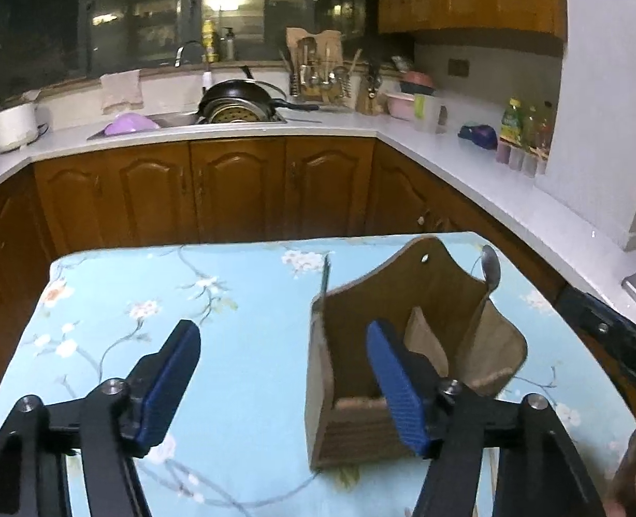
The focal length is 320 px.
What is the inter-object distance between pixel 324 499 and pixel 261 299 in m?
0.256

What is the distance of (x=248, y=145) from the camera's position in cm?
109.6

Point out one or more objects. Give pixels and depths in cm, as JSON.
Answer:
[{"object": "wooden holder", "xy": [348, 420], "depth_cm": 17.7}, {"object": "counter", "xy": [214, 296], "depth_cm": 39.9}, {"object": "pale blue flowered cloth", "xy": [245, 420], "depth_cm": 26.3}]

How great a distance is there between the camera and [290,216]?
1298 millimetres

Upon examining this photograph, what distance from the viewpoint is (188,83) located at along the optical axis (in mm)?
1336

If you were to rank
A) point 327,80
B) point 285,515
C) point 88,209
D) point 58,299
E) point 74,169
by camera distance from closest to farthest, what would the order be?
1. point 285,515
2. point 58,299
3. point 74,169
4. point 88,209
5. point 327,80

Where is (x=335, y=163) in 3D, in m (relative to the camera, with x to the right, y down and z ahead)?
(0.074, -0.369, 1.215)

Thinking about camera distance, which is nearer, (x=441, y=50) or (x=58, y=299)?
(x=58, y=299)

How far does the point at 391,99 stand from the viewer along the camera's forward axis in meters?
1.488

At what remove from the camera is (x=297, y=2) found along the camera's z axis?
1.362 meters

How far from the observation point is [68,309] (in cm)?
33.4

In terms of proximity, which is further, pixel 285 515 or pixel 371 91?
pixel 371 91

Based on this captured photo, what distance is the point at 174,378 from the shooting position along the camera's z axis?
8.3 cm

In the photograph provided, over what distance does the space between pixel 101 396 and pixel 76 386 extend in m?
0.291

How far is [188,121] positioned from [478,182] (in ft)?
4.040

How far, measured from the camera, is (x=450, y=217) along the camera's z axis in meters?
0.804

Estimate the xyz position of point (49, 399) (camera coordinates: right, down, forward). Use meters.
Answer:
(-0.275, 0.156, 0.224)

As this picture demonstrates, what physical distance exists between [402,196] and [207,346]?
888 mm
